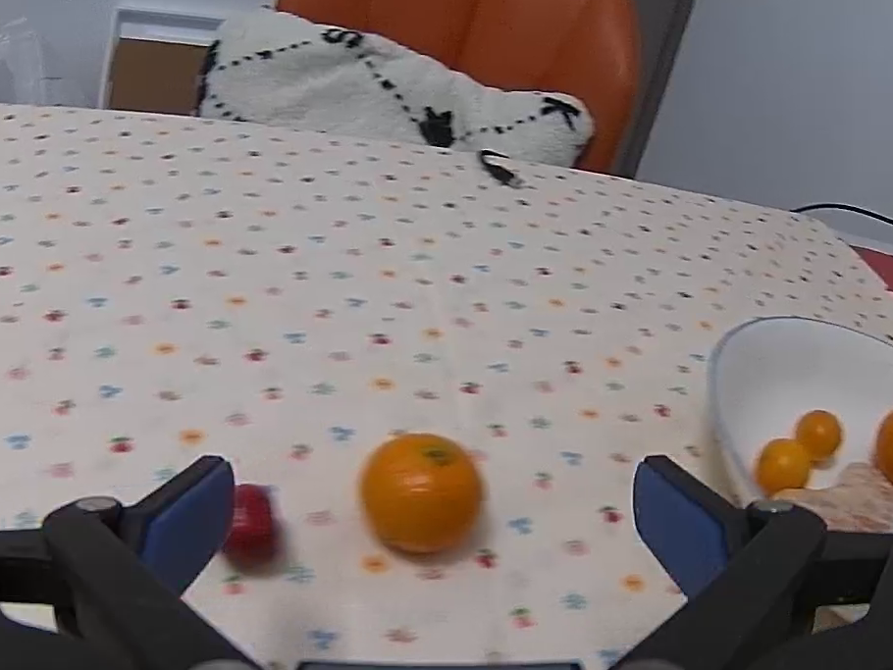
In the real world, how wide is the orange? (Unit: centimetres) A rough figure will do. 4 centimetres
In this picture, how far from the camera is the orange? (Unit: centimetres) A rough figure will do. 21 centimetres
